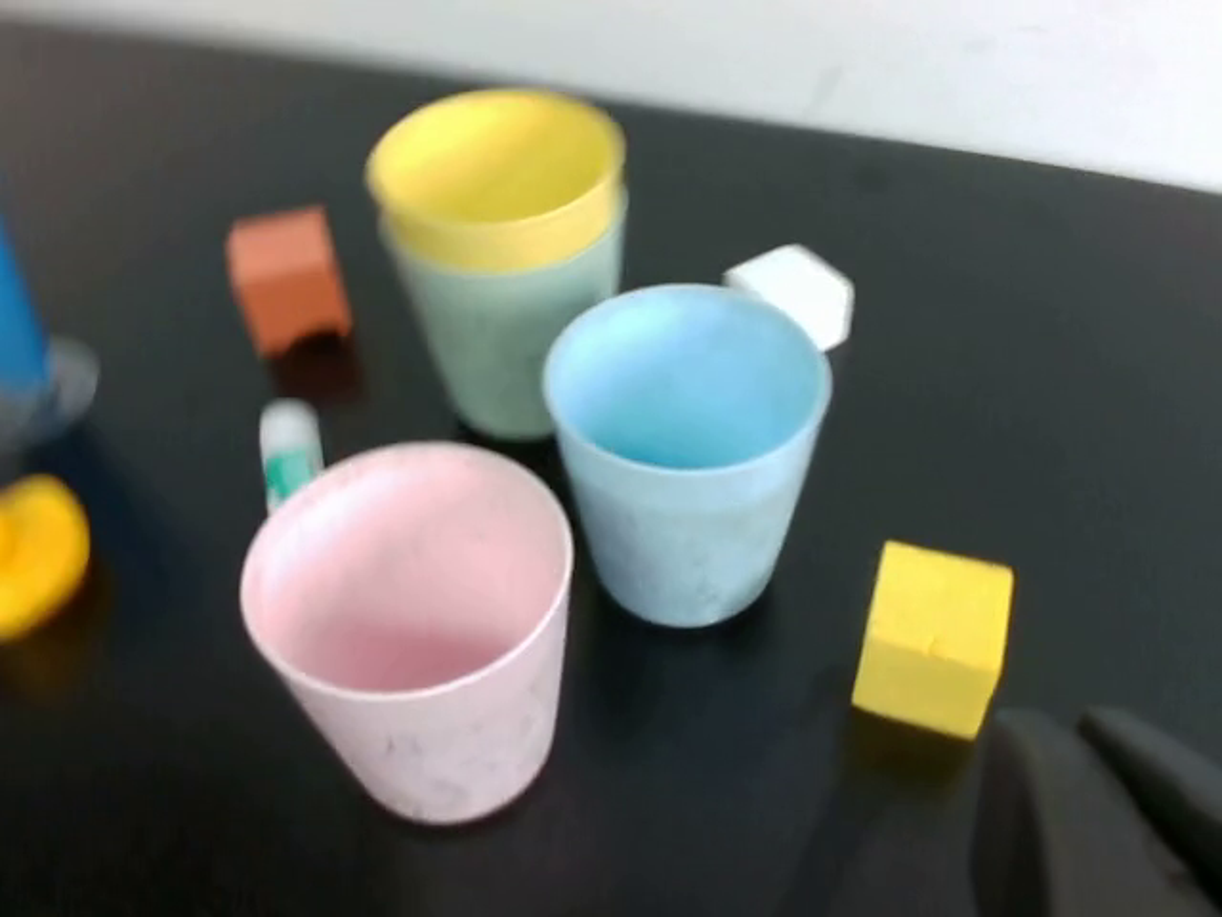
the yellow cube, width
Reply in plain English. roughly 0.036 metres
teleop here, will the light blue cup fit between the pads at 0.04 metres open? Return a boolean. False
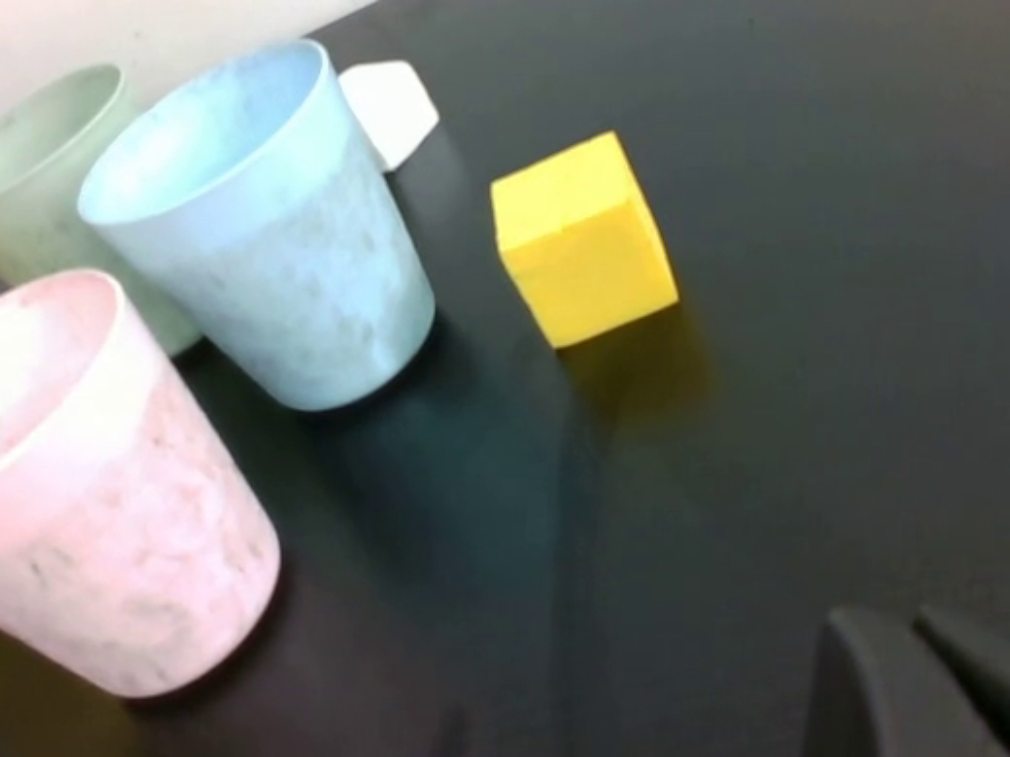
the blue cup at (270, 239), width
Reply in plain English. roughly 0.066 metres
